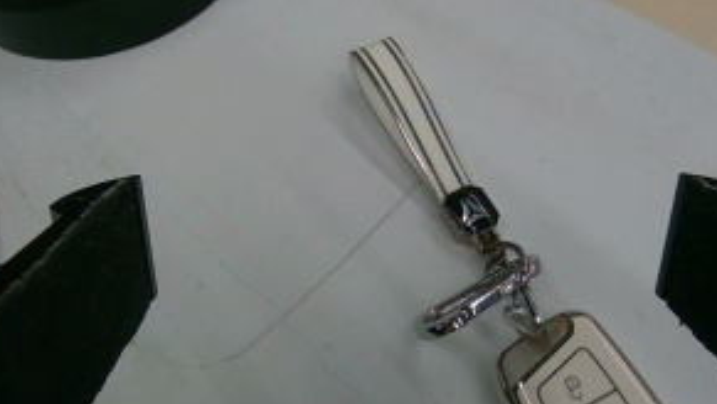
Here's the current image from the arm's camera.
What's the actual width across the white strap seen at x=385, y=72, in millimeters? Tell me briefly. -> Just about 19 mm.
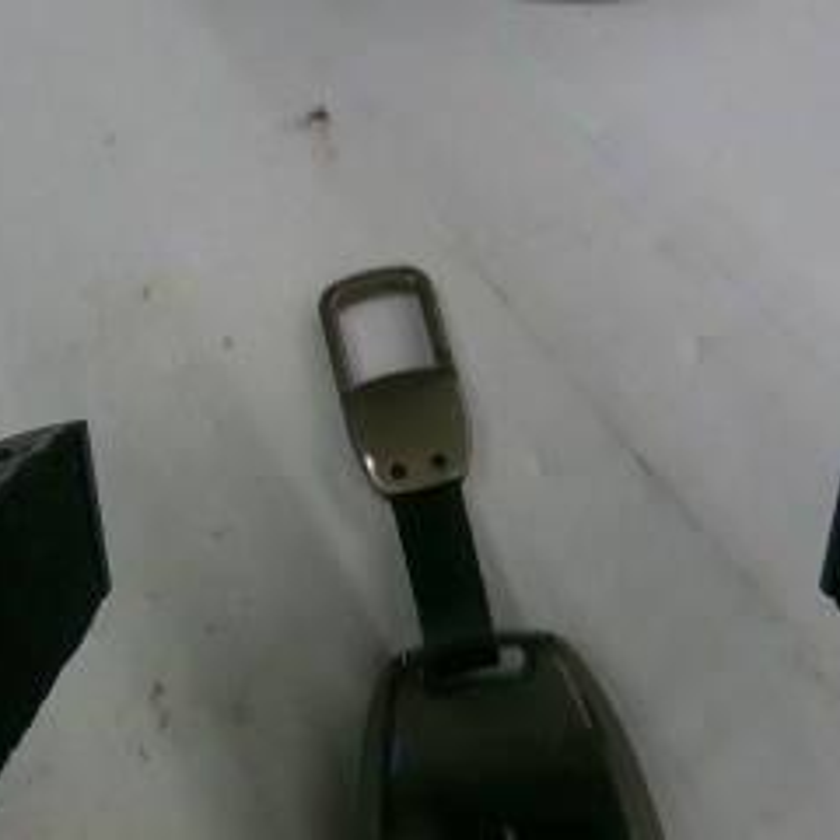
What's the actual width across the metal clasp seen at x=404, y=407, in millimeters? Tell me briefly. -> Just about 19 mm.
